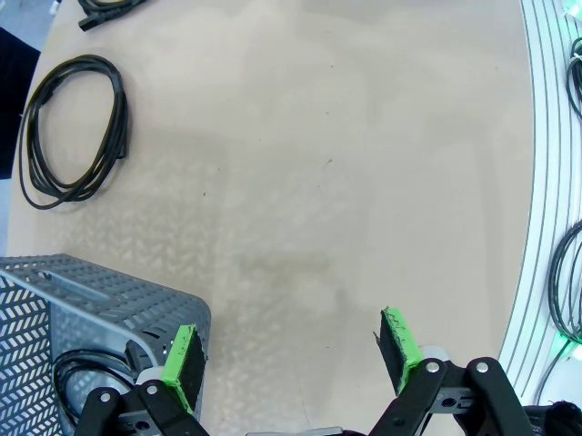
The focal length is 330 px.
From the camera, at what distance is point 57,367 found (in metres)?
0.299

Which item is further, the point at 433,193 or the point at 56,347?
the point at 56,347

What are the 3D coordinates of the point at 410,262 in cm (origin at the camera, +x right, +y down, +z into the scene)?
(10.7, 3.6, 27.9)

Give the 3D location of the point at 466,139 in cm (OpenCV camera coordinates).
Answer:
(16.6, -7.8, 27.2)

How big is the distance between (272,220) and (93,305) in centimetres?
16.3

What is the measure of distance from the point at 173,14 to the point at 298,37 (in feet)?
0.466

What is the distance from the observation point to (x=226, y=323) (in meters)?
0.293

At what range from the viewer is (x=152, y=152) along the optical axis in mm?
293

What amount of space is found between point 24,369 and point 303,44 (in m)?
0.459

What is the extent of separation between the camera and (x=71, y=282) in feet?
0.733

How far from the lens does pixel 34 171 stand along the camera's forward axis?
0.288m

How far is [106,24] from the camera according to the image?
0.294 meters

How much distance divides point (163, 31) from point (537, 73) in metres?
0.558

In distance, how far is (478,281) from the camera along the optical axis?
0.275 metres

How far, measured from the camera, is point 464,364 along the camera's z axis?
0.278 m

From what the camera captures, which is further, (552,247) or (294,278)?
(552,247)

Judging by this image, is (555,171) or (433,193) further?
(555,171)

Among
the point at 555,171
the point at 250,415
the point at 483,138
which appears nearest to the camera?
the point at 483,138

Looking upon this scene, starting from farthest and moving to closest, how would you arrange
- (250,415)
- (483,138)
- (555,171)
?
(555,171) > (250,415) > (483,138)

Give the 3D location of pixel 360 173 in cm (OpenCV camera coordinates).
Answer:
(6.1, -4.2, 28.0)

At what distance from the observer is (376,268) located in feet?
0.924

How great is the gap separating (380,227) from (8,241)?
0.446 meters

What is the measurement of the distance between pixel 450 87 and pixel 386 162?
0.338 ft
